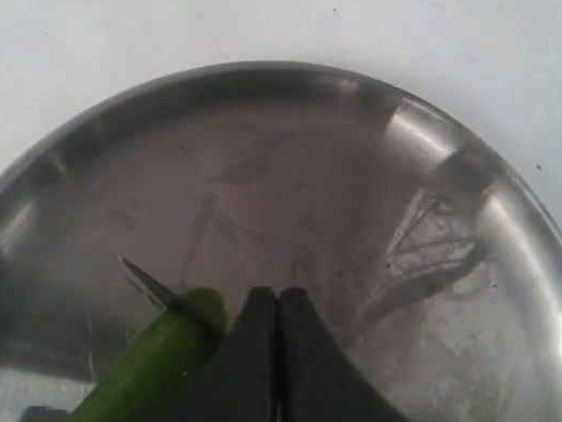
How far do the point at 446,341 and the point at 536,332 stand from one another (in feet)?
0.147

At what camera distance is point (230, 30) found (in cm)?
22.1

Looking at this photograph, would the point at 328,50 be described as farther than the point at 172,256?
Yes

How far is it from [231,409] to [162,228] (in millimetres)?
125

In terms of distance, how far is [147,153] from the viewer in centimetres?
19.4

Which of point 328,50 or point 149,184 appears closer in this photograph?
point 149,184

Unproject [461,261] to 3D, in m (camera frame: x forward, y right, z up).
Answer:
(0.229, 0.076, -0.021)

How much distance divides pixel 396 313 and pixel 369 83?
95 mm

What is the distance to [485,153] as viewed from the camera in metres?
0.233

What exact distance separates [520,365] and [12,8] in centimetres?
24.5

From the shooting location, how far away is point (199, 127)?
0.202 m

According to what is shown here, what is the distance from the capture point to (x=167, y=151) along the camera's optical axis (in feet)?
0.647

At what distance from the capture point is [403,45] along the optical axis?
0.818ft

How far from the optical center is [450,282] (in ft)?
0.739

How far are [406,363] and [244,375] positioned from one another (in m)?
0.143

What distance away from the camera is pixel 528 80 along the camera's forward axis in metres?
0.271

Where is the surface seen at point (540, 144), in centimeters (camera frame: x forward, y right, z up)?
(26.4, 12.7, 3.3)

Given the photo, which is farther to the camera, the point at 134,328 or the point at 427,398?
the point at 427,398

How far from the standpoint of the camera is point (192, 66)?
0.694 feet

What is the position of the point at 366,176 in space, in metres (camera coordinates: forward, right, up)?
(0.221, 0.036, 0.014)

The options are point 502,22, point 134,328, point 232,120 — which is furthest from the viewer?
point 502,22

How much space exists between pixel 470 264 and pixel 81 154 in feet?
0.534

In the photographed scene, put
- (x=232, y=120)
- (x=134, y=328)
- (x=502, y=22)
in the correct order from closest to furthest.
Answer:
(x=134, y=328)
(x=232, y=120)
(x=502, y=22)
